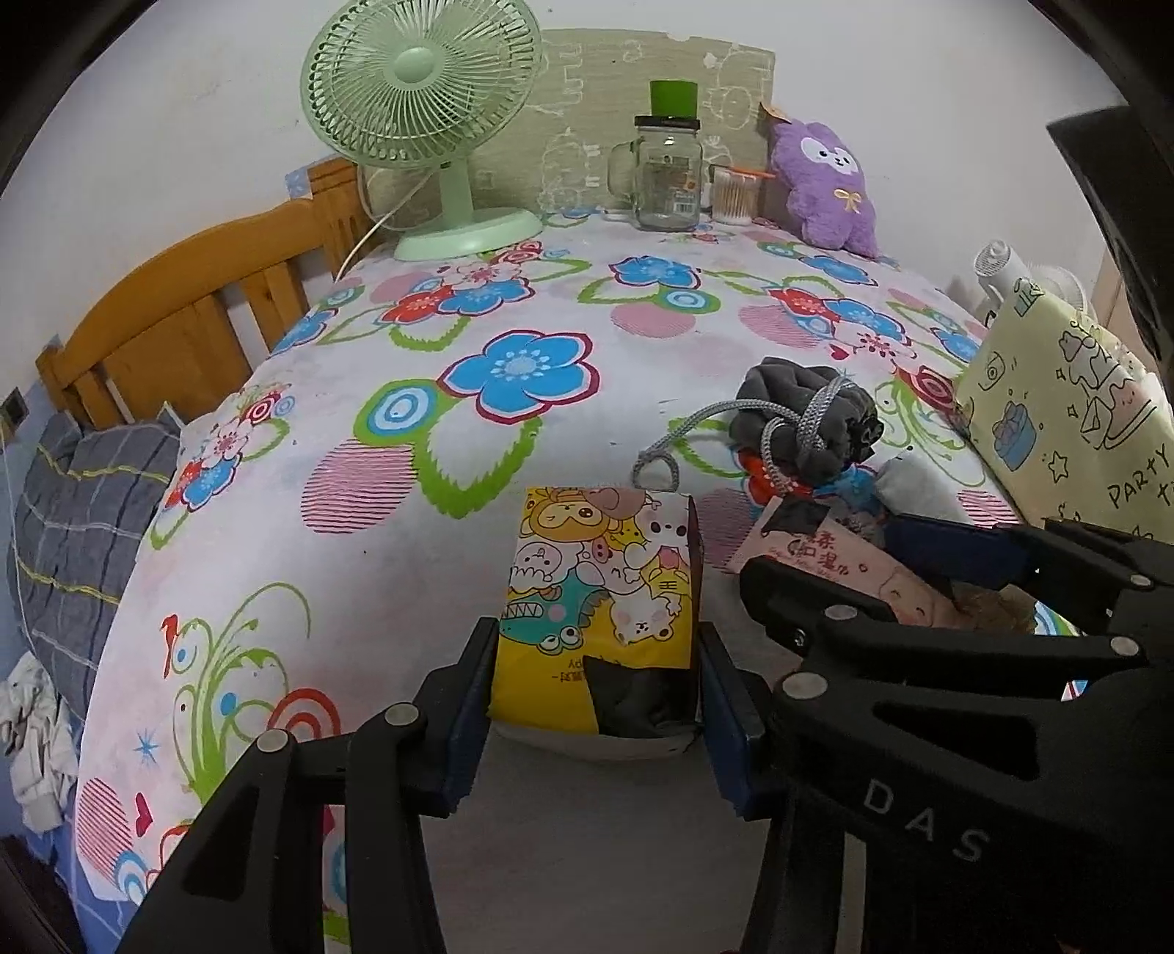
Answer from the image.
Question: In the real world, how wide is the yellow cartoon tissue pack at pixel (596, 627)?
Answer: about 47 mm

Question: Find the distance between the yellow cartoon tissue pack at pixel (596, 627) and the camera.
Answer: about 103 mm

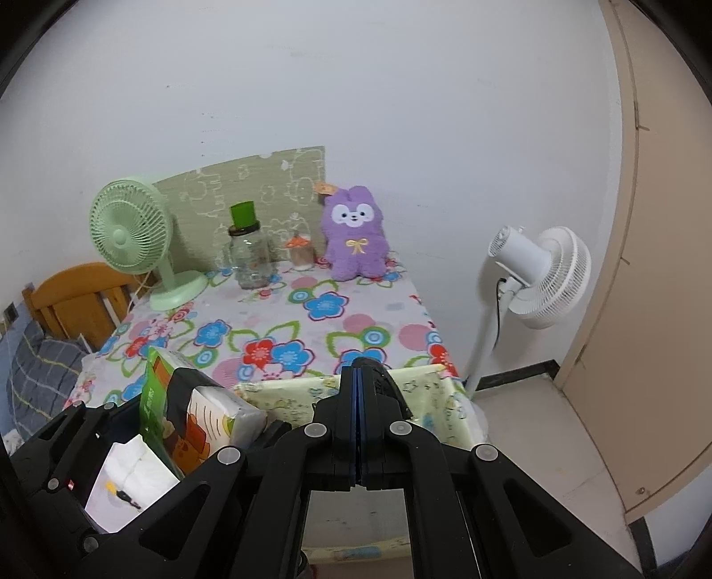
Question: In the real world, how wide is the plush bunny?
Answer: about 123 mm

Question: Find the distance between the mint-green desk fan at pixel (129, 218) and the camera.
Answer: about 374 mm

